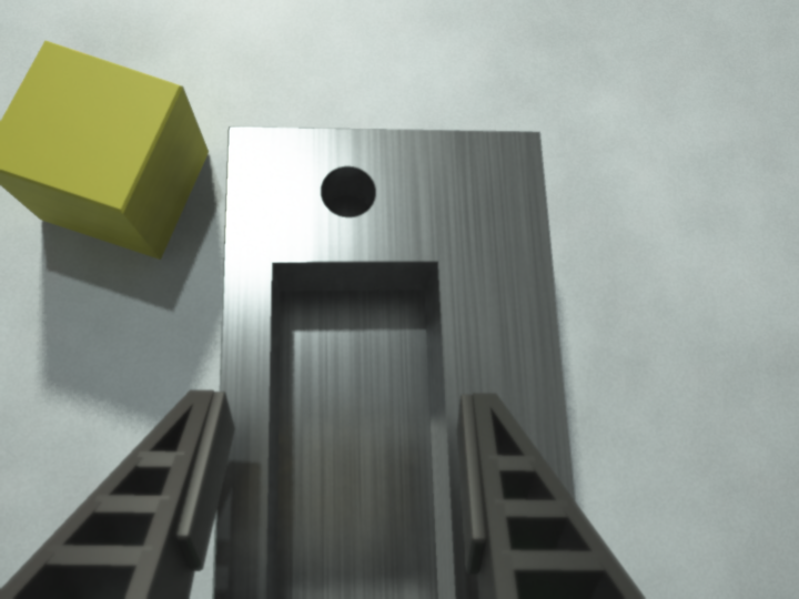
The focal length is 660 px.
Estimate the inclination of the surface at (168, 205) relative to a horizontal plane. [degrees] 90
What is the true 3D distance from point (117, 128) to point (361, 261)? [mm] 66
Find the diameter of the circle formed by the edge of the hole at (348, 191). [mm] 14
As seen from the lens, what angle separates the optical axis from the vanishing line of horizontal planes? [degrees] 74
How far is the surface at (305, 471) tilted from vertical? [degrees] 90
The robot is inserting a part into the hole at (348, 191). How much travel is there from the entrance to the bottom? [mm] 18
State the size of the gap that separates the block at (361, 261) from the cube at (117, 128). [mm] 12
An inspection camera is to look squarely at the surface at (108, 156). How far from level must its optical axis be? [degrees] 90
